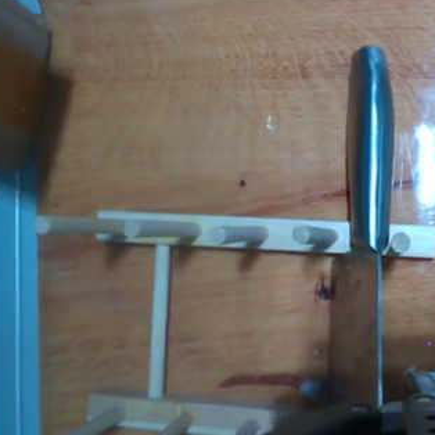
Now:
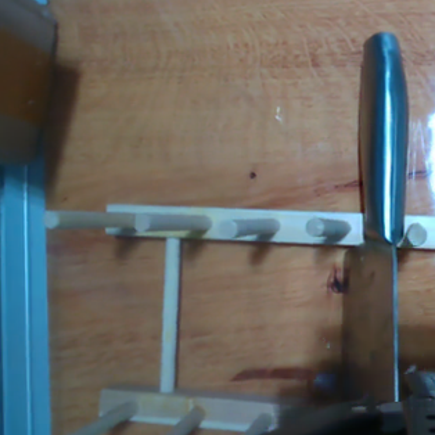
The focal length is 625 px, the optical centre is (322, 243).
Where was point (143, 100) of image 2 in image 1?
[135, 109]
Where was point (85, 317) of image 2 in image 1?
[74, 323]
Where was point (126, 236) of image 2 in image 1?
[116, 242]
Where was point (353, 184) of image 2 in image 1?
[341, 194]
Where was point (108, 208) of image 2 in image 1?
[99, 214]
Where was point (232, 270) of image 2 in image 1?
[221, 277]
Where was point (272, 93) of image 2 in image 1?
[262, 103]
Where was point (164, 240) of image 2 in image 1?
[153, 246]
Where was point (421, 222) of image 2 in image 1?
[406, 231]
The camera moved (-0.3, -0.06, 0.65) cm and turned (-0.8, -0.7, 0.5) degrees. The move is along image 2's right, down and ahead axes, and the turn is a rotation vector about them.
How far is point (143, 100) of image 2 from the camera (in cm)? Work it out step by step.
Same point in image 1: (135, 109)
Lens distortion: small
Corrected for the turn = (135, 109) rotated by (0.8, 0.7, -0.5) degrees = (142, 102)
Disparity in y = 102 − 100 = 2 px, too small to triangulate
Depth ≈ 38.2 cm
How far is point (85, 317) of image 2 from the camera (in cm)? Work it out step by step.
Same point in image 1: (74, 323)
Lens distortion: small
Corrected for the turn = (74, 323) rotated by (0.8, 0.7, -0.5) degrees = (84, 316)
Disparity in x = 84 − 85 = -1 px, too small to triangulate
Depth ≈ 38.6 cm
